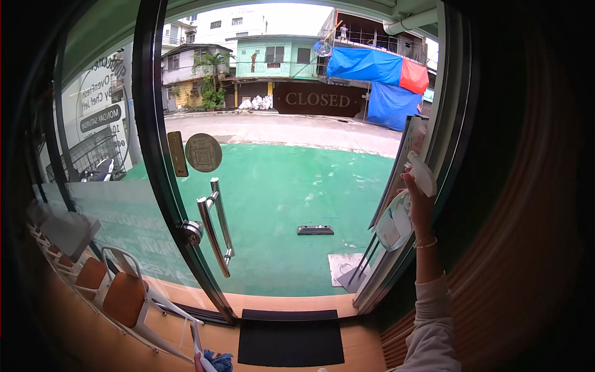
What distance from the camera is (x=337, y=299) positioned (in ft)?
4.844

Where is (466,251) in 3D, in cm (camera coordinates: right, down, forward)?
(71.2, 25.0, 55.8)

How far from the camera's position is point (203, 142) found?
0.475 metres

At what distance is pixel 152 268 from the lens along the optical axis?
33.74 inches

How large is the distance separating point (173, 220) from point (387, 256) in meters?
1.170

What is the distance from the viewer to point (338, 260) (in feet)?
6.695

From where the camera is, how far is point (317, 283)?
1.751 m

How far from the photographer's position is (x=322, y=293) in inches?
64.47

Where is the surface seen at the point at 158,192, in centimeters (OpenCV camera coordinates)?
(-47.4, -0.2, 50.2)

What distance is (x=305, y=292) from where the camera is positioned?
5.333 feet

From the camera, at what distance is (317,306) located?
1.446 metres

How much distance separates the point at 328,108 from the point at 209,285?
993 millimetres

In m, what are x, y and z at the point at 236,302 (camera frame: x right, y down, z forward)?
(-0.537, 0.908, 1.335)

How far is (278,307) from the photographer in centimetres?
140.0
